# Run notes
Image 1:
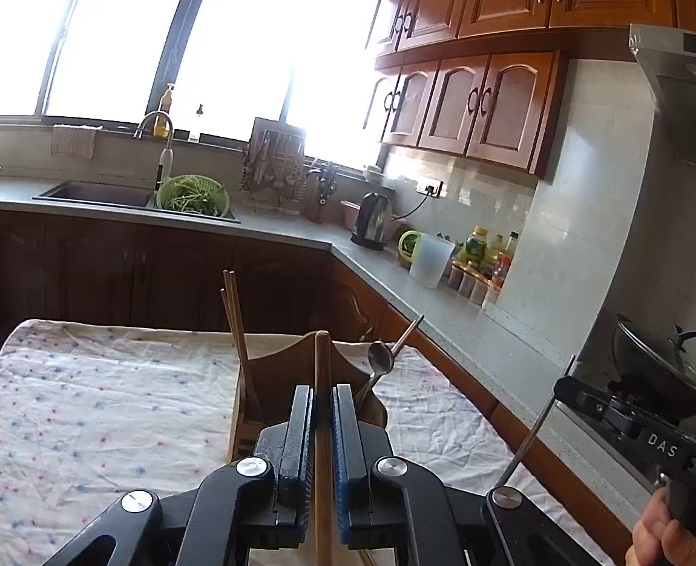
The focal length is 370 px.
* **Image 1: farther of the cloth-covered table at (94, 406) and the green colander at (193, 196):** green colander
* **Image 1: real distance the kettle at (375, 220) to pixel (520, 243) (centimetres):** 65
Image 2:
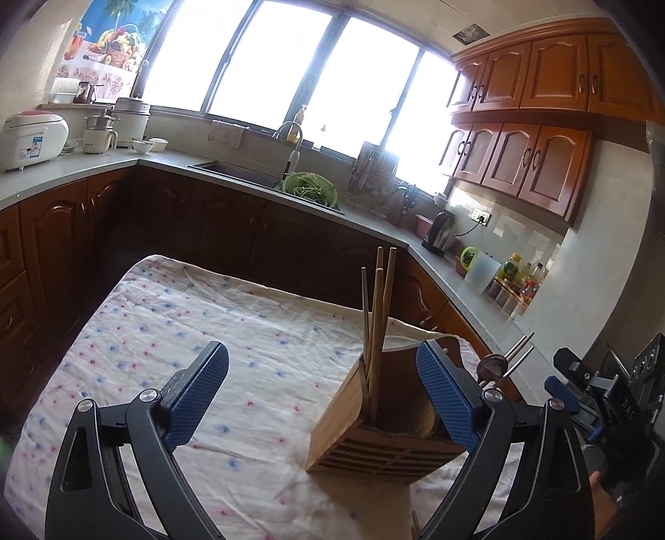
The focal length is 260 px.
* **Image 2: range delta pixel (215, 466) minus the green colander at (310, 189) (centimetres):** -115
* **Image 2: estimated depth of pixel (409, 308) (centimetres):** 106
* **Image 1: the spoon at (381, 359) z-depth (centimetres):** 38
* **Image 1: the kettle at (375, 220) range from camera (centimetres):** 154
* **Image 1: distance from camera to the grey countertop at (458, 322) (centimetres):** 98
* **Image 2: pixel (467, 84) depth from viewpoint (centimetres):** 114
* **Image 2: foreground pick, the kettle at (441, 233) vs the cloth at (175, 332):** cloth
